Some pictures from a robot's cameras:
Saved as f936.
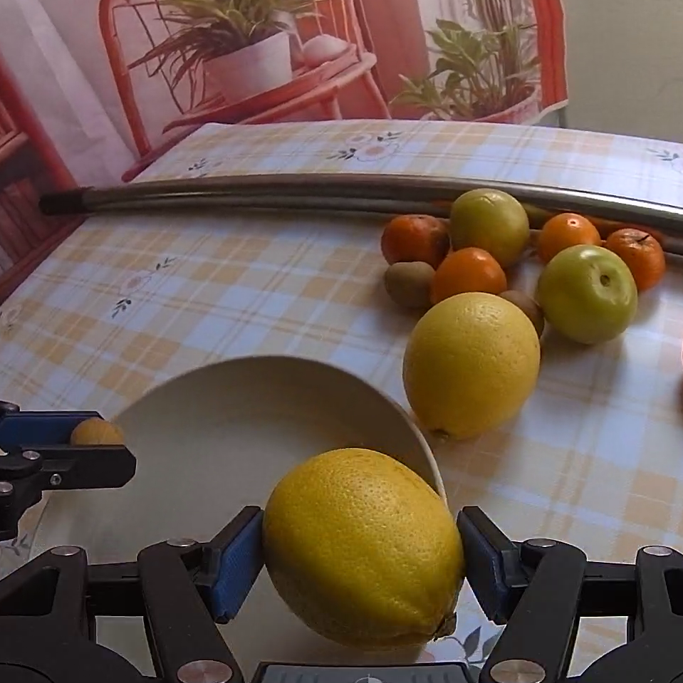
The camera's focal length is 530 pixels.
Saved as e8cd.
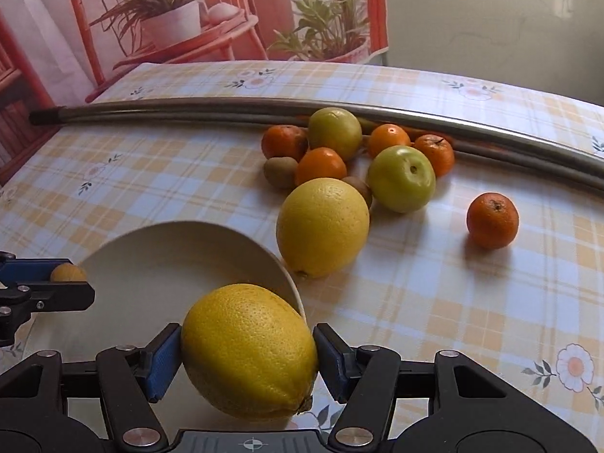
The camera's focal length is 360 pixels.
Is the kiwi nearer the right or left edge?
left
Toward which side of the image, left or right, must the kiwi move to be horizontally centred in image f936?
right
